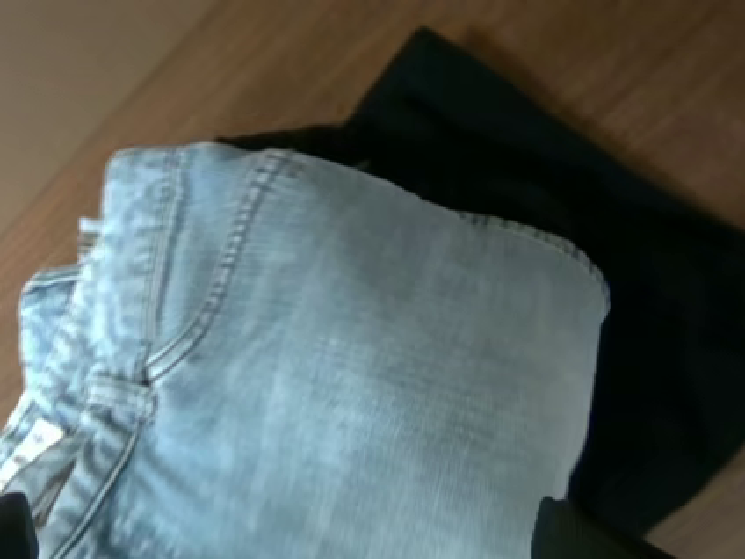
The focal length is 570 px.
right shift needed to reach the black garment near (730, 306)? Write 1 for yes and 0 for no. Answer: 1
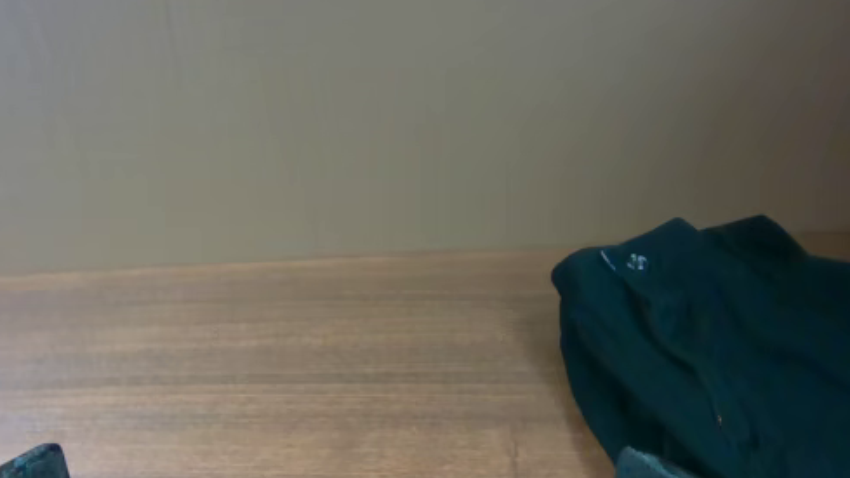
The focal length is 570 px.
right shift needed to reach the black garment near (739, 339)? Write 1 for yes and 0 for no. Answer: 1
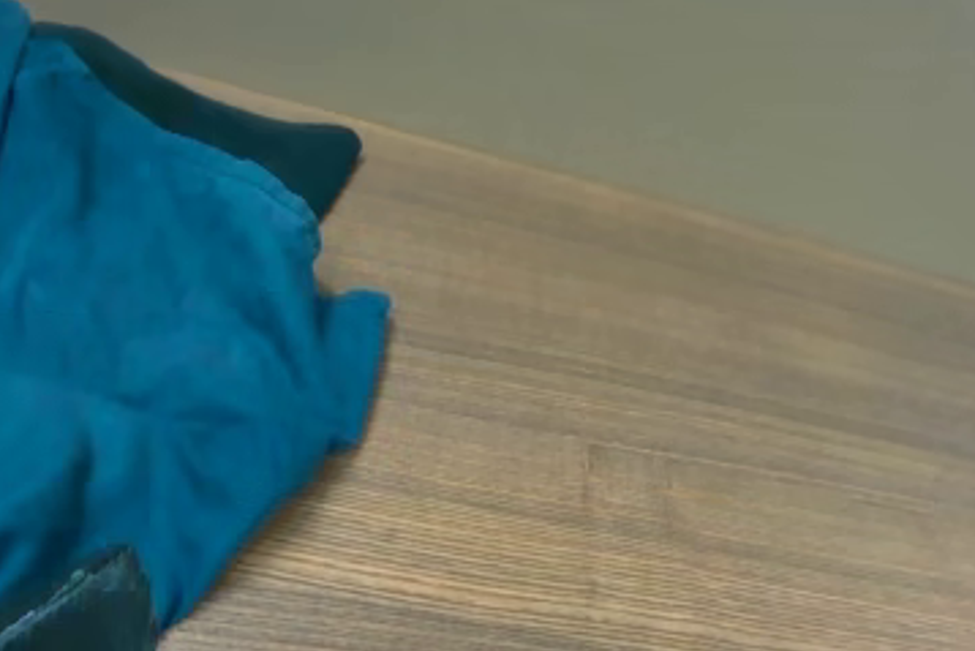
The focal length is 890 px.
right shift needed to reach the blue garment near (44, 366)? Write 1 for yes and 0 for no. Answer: 0
